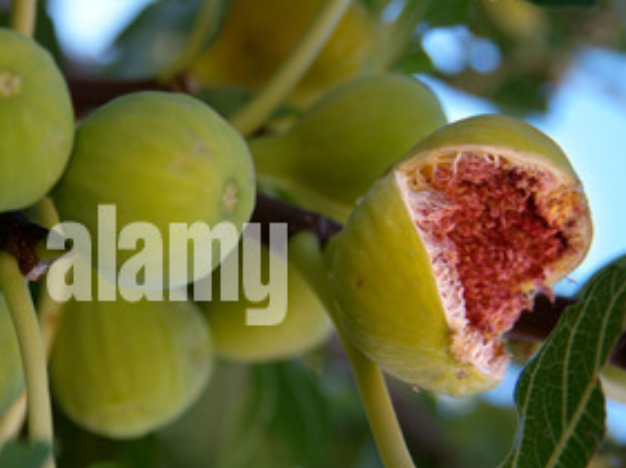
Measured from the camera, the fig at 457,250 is 0.31 m away.
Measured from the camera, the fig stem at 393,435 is 0.30 m away.
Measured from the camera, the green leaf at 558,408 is 0.29 m away.
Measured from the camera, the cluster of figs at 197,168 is 0.28 m away.
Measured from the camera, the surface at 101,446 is 0.39 m away.
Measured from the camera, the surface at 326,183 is 0.34 m away.
